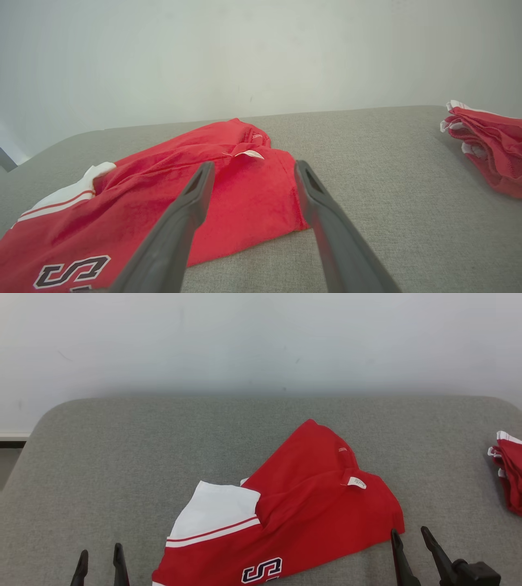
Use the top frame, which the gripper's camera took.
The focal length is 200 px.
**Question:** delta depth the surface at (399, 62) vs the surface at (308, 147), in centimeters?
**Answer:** My estimate is 19.3 centimeters.

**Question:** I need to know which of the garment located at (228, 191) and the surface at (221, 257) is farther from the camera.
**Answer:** I'd go with the garment located at (228, 191).

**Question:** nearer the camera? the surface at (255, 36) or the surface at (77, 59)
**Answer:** The surface at (255, 36) is closer to the camera.

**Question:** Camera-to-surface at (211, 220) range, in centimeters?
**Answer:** The depth is 21.7 centimeters.

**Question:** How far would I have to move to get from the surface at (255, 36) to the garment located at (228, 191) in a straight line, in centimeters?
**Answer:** The distance is about 46.2 centimeters.

